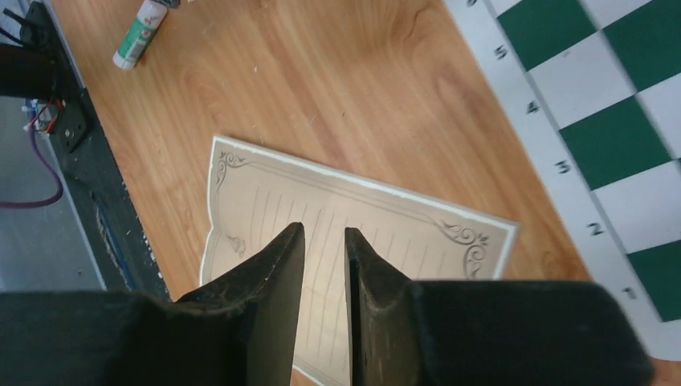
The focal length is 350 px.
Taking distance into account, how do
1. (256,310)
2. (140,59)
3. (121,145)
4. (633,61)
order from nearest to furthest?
(256,310) < (633,61) < (140,59) < (121,145)

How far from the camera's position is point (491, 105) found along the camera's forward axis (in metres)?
0.206

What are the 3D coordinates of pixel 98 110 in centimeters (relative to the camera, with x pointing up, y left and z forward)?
(10.0, 29.5, 42.2)

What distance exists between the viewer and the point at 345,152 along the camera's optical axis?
0.847 ft

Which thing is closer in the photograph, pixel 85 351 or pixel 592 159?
pixel 85 351

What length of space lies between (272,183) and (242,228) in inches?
2.30

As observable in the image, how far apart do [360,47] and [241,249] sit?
8.09 inches

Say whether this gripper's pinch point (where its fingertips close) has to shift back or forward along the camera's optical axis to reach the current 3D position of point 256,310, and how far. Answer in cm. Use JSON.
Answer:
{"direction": "back", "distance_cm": 7.8}

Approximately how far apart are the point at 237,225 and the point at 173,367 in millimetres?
287

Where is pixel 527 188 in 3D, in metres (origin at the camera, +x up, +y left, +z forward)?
(0.001, -0.112, 0.201)

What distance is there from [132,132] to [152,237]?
0.122 metres

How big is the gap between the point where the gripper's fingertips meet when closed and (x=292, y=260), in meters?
0.026

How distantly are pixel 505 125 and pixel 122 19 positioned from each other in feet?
1.349

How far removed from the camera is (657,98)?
0.552 feet

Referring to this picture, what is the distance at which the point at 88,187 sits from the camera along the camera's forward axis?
44.6 centimetres

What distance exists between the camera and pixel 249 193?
1.008 feet

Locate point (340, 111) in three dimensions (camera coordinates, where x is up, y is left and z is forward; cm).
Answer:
(5.9, -0.2, 25.7)

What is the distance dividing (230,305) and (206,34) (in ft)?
1.036

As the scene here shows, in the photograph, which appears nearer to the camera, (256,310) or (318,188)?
(256,310)

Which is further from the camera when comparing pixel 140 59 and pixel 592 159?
pixel 140 59

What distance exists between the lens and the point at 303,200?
282mm

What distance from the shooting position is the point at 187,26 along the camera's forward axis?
329 mm

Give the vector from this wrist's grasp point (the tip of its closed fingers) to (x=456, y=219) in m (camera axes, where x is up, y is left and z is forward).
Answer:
(-0.001, -0.084, 0.074)

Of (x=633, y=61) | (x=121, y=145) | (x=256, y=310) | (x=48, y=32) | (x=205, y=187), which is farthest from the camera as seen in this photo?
(x=48, y=32)

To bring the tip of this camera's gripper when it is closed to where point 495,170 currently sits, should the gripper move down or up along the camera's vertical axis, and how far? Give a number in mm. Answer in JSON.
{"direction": "up", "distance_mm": 31}

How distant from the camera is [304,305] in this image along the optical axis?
294mm

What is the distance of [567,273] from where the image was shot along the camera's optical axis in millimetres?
195
